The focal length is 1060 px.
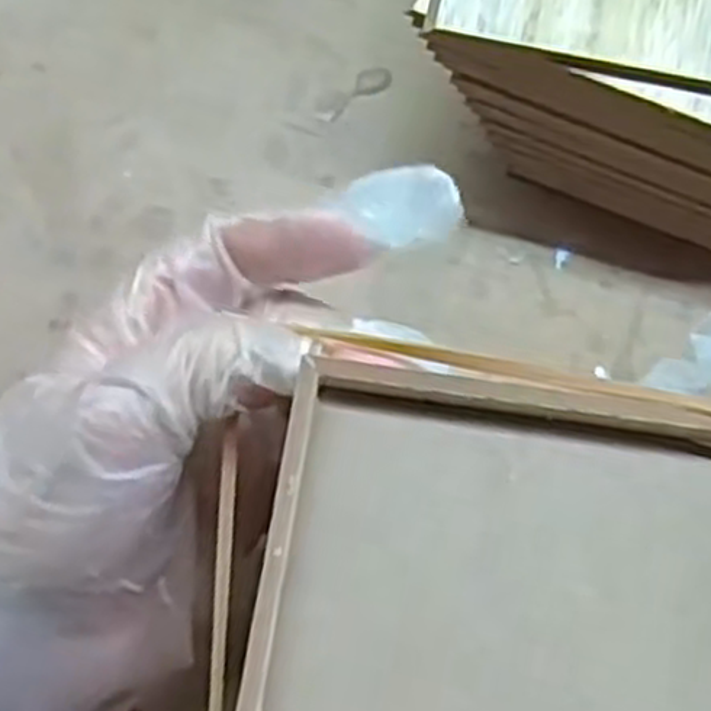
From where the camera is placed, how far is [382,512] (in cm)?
22.3

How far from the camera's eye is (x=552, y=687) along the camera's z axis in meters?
0.21

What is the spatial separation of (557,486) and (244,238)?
0.315ft

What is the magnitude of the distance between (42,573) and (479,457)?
0.309ft

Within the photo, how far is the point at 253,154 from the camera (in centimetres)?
36.2

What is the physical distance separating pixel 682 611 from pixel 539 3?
18.0 centimetres

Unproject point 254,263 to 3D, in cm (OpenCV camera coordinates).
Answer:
(-2.5, -2.3, 26.1)

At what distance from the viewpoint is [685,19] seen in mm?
305

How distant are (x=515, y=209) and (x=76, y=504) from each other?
0.630 feet

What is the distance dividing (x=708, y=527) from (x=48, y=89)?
10.35 inches

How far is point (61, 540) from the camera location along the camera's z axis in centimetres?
22.3

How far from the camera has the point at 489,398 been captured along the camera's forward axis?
8.84 inches

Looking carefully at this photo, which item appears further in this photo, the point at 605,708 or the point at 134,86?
the point at 134,86

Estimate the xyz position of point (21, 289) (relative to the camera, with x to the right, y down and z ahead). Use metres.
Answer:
(-0.108, -0.022, 0.347)

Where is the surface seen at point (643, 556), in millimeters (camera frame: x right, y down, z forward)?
(59, 41, 220)

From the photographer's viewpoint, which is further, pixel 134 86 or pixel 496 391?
pixel 134 86

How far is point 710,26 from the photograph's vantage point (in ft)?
1.00

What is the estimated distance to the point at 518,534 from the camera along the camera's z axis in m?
0.22

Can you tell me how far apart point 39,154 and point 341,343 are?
16.9 centimetres

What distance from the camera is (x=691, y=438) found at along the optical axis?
226 mm
